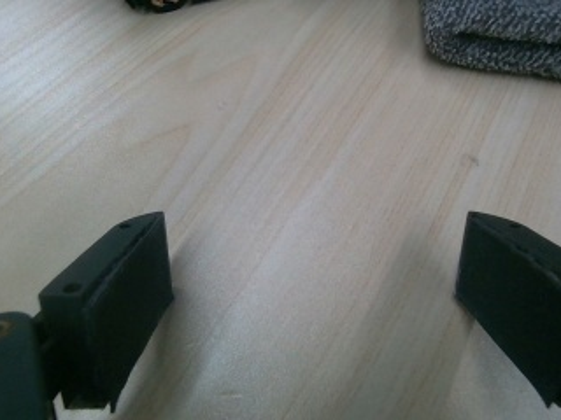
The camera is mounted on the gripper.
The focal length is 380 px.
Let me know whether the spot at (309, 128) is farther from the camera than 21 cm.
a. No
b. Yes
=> a
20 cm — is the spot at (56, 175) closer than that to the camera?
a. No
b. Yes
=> b
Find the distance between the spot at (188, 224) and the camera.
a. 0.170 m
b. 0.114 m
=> b
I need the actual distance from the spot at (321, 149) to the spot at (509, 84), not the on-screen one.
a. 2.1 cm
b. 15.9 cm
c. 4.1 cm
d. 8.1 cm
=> d
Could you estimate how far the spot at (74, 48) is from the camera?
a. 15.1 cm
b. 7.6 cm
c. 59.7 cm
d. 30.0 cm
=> a
